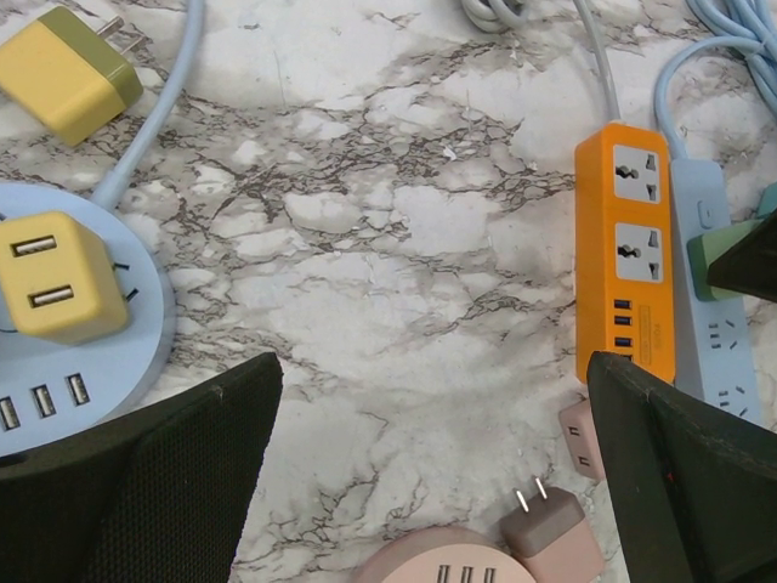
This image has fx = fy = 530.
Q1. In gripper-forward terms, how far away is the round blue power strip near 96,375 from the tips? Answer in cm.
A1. 3.2 cm

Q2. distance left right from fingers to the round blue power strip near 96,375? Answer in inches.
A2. 5.5 in left

